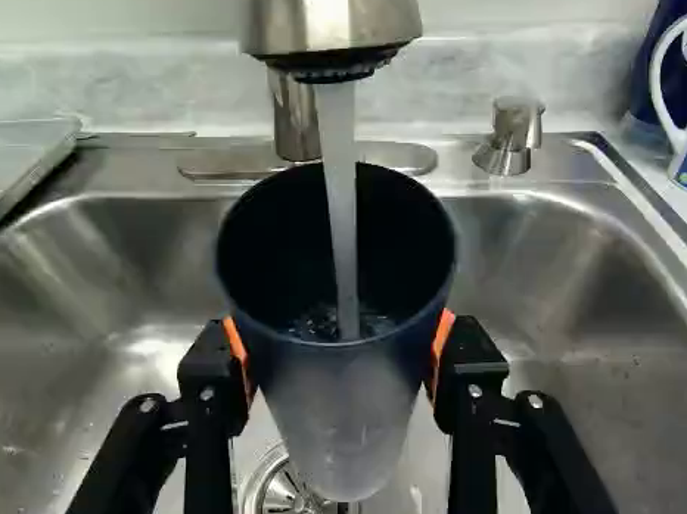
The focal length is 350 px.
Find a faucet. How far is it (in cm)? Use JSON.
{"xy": [503, 155], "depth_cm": 32.7}
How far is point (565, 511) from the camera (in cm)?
8.9
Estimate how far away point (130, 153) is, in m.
0.389
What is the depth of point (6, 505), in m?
0.298
